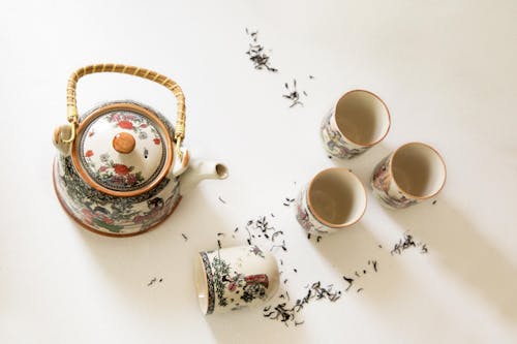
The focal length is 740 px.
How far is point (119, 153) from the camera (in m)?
0.626
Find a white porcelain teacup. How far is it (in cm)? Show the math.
Pixel: (235, 278)
Edge pixels: (195, 286), (277, 270)
Size in the image = sqrt((277 - 195)^2 + (286 - 270)^2) = 84 px
Physical size: about 7.9 cm
Depth = focal length * physical size / size in the image = 740 * 7.9 / 84 = 69.6 cm
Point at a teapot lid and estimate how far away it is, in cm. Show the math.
Pixel: (123, 149)
Edge pixels: (72, 149), (173, 149)
Size in the image = 173 - 72 = 101 px
Physical size: about 8.6 cm
Depth = focal length * physical size / size in the image = 740 * 8.6 / 101 = 63.0 cm
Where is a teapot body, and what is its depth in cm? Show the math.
Pixel: (107, 202)
Edge pixels: (58, 153), (161, 221)
Size in the image = sqrt((161 - 58)^2 + (221 - 153)^2) = 123 px
Physical size: about 11.1 cm
Depth = focal length * physical size / size in the image = 740 * 11.1 / 123 = 66.8 cm
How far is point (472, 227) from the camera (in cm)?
80.6
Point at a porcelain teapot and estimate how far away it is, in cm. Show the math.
Pixel: (123, 159)
Edge pixels: (107, 64), (138, 233)
Size in the image = sqrt((138 - 107)^2 + (233 - 64)^2) = 172 px
Physical size: about 15.0 cm
Depth = focal length * physical size / size in the image = 740 * 15.0 / 172 = 64.5 cm
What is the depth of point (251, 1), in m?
0.807
